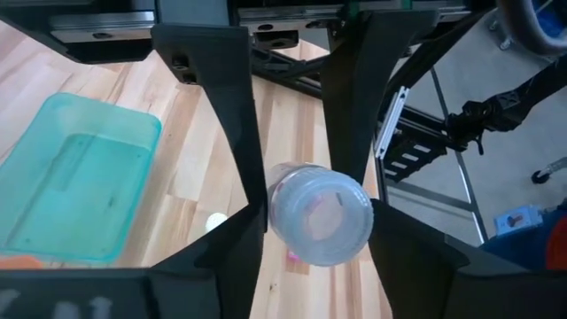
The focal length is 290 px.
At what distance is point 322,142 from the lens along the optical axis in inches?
22.34

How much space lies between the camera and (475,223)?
1903 mm

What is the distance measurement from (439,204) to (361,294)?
66.69 inches

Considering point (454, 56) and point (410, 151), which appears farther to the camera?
point (454, 56)

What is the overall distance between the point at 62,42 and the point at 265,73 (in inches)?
20.10

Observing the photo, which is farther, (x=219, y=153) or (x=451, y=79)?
(x=451, y=79)

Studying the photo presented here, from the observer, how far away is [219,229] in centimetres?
7.9

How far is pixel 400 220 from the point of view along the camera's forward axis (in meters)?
0.083

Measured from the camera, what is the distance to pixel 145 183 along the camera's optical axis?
0.391 meters

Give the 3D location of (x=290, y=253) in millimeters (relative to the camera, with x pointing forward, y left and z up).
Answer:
(423, -6, -135)

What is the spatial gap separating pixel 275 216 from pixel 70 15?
9.4 centimetres

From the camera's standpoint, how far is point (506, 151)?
2.440m

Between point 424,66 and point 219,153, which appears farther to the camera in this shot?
point 424,66

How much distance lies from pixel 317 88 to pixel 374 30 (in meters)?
0.535

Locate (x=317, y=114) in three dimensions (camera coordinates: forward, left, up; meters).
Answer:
(0.605, -0.066, 0.100)

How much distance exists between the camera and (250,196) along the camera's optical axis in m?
0.112

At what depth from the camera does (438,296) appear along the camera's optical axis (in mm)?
61
